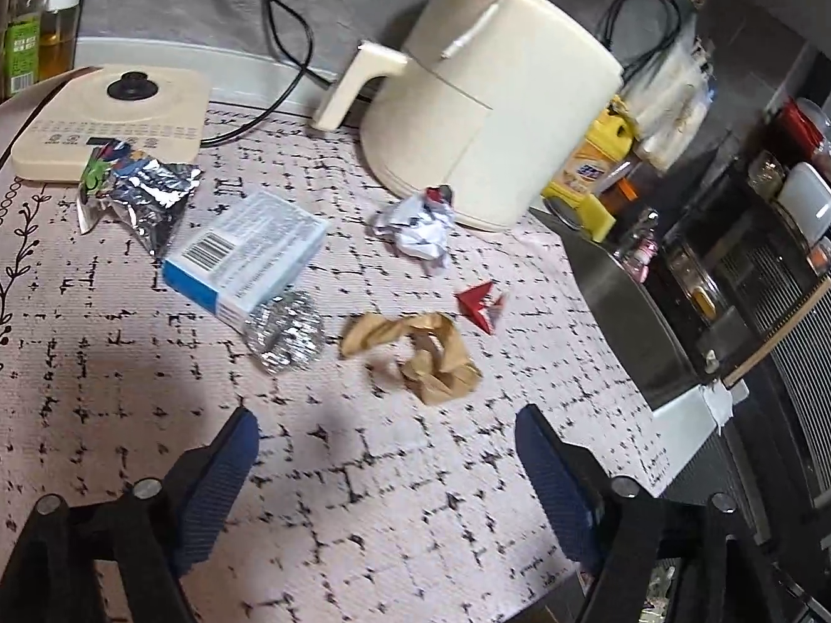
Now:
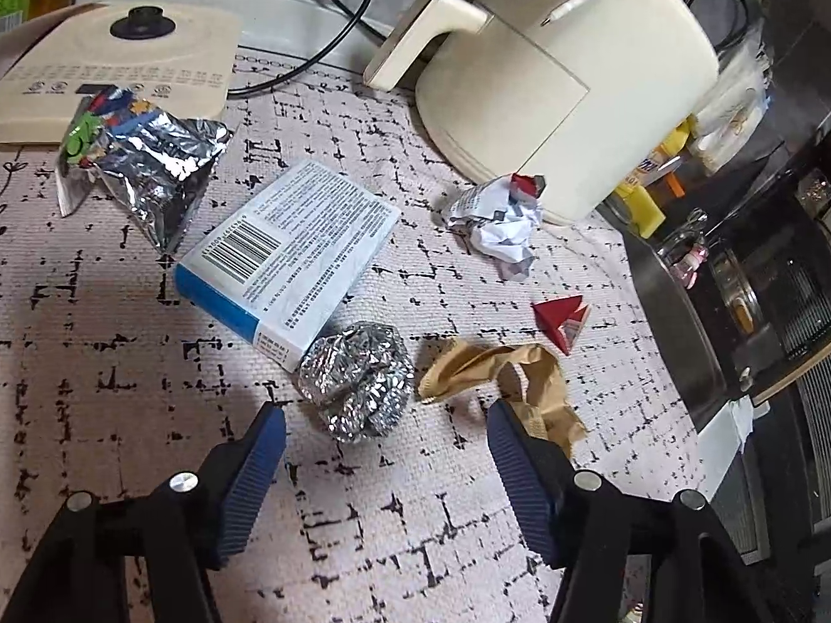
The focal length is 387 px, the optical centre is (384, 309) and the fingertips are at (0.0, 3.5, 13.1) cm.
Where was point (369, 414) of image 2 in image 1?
[288, 348]
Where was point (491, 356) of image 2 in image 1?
[398, 323]
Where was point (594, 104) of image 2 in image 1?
[500, 122]
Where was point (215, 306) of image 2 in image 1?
[190, 288]
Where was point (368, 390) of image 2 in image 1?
[287, 332]
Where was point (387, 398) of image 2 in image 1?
[301, 336]
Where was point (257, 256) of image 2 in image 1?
[219, 254]
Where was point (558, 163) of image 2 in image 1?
[475, 176]
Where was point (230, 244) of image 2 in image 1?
[201, 247]
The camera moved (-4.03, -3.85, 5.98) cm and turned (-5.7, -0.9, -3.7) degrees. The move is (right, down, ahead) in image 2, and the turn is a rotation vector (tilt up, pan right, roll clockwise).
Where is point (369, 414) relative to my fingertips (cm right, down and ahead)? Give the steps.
Match in image 1: (288, 348)
Lens distortion: small
Without the rotation = (288, 348) rotated by (5.7, 0.9, 3.7) degrees = (294, 303)
Parallax in y = 303 − 414 = -111 px
Pixels from centre = 303 − 309 = -6 px
Depth = (focal length × move down − pixels from centre × move ahead) / parallax = (387 × (-3.85) − (-6) × 5.98) / (-111) = (-1489.95 − (-35.88)) / (-111) = -1454.07 / (-111) = 13.1 cm
Right of the camera = (x − centre x) × depth / focal length = (369 − 384) × 13.1 / 387 = -0.5 cm
Down from the camera = (y − centre y) × depth / focal length = (414 − 309) × 13.1 / 387 = 3.6 cm
From the fingertips = (right, down, depth) − fingertips = (-0.5, 3.6, 13.1) − (0.0, 3.5, 13.1) = (-0.5, 0.1, 0.0) cm
Would closing now pinch that exact spot? yes
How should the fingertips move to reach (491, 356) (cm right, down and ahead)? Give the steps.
Match in image 1: (398, 323)
Lens distortion: small
Without the rotation = (398, 323) rotated by (5.7, 0.9, 3.7) degrees = (404, 286)
Parallax in x = 404 − 491 = -87 px
Pixels from centre = 404 − 384 = 20 px
Depth = (focal length × move right − pixels from centre × move ahead) / parallax = (387 × (-4.03) − 20 × 5.98) / (-87) = (-1559.61 − 119.6) / (-87) = -1679.21 / (-87) = 19.3 cm
Right of the camera ≈ 5.5 cm
Down from the camera ≈ 2.5 cm
From the fingertips = (right, down, depth) − fingertips = (5.5, 2.5, 19.3) − (0.0, 3.5, 13.1) = (5.5, -1.0, 6.2) cm
Would closing now pinch that exact spot? no
